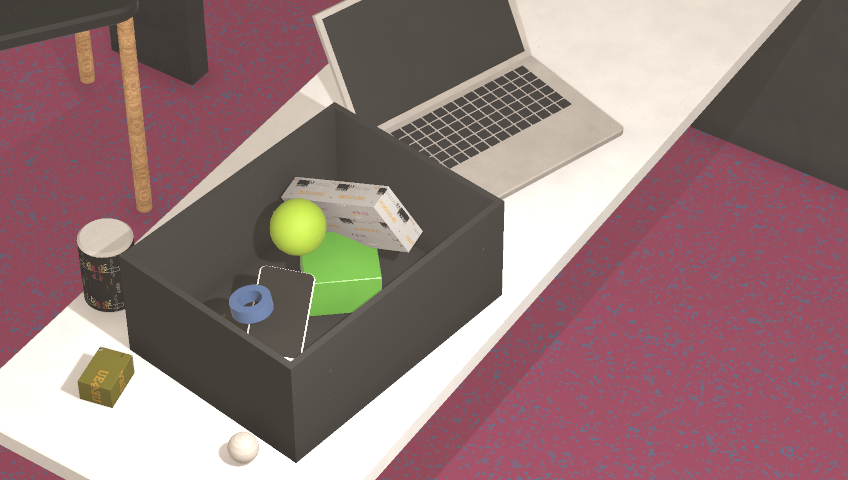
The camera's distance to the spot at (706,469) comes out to 4.06 m.
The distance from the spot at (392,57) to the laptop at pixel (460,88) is 0.12 m.
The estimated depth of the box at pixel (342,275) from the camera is 3.34 m.
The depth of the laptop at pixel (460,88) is 3.69 m.
